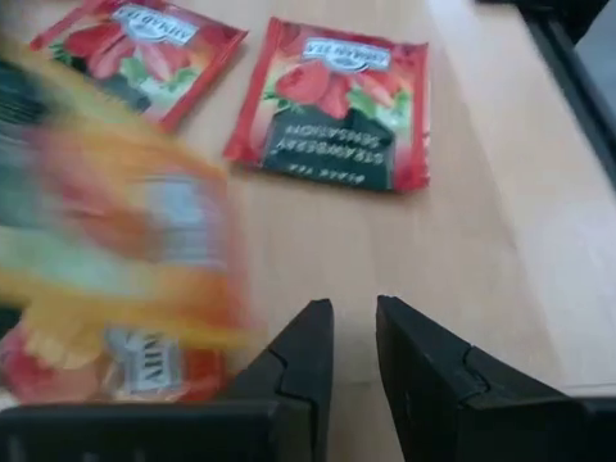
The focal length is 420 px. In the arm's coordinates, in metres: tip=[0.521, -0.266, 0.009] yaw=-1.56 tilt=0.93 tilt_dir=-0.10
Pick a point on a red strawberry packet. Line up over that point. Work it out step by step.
Red strawberry packet: pixel (333, 119)
Going straight down, the gripper lands at: (348, 312)
Gap right in the picture ≈ -0.003 m
Gap up in the picture ≈ 0.066 m
Picture right, in the arm's axes = (cos(yaw), sin(yaw)) = (cos(-1.56), sin(-1.56)) = (0.011, -1.000)
Picture up, in the arm's axes = (-sin(yaw), cos(yaw)) = (1.000, 0.011)
Move = gap right × picture right + gap up × picture up = -0.003 × (0.011, -1.000) + 0.066 × (1.000, 0.011) = (0.066, 0.004) m
Target = tip + move = (0.521, -0.266) + (0.066, 0.004) = (0.587, -0.262) m
Distance to move = √(0.066² + 0.004²) = 0.066 m
Lined up already (within 0.02 m)? 0.066 ≥ 0.02, so no
